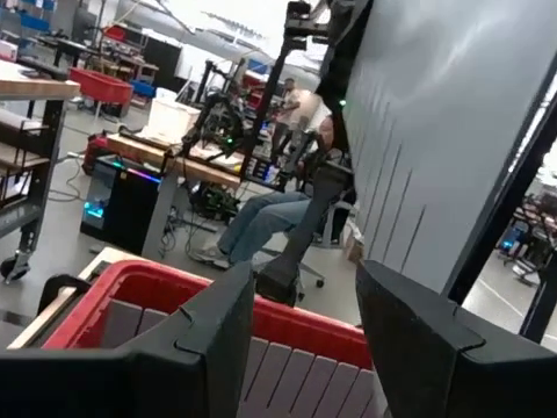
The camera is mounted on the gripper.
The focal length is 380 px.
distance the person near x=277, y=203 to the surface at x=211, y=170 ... 2.0 ft
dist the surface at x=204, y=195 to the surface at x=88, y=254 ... 4.3 ft
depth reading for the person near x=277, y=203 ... 8.6 ft
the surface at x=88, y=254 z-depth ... 7.5 ft
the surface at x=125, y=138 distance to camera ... 7.1 ft
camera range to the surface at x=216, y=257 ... 9.3 ft
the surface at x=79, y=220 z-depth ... 8.7 ft
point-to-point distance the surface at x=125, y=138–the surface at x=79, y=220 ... 2.8 ft
